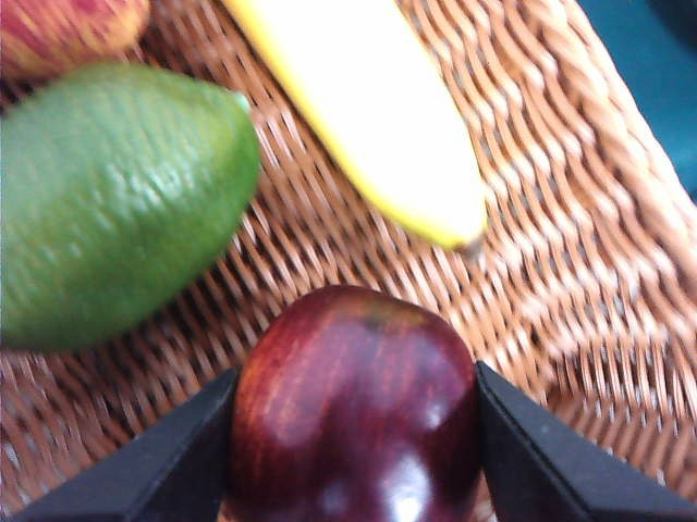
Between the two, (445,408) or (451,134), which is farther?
(451,134)

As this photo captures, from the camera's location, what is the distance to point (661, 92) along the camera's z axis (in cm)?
19.9

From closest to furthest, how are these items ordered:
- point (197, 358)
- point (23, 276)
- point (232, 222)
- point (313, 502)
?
point (313, 502) < point (23, 276) < point (232, 222) < point (197, 358)

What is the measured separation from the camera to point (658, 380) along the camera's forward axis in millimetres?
148

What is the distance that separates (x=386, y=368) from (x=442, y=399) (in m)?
0.012

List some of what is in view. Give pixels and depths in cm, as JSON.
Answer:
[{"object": "yellow banana", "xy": [369, 109], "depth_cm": 13.0}, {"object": "plum", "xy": [354, 408], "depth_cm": 8.9}, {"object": "wicker basket", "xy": [565, 216], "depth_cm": 14.8}, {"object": "dark green oval fruit", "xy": [108, 208], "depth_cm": 10.8}]

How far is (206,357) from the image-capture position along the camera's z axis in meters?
0.159

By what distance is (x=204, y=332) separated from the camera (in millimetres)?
159

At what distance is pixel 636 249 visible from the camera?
136 mm

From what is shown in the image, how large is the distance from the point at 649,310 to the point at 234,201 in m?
0.120

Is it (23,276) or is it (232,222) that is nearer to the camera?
(23,276)

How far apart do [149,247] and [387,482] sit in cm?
7.5

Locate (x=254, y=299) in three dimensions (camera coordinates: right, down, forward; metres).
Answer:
(-0.034, 0.013, 0.163)

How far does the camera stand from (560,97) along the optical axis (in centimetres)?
13.5

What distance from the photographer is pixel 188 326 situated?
0.159m

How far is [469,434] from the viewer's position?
0.320 feet

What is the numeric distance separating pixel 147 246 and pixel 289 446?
0.059 metres

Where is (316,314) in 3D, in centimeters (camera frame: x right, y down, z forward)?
(-0.8, 1.1, 10.3)
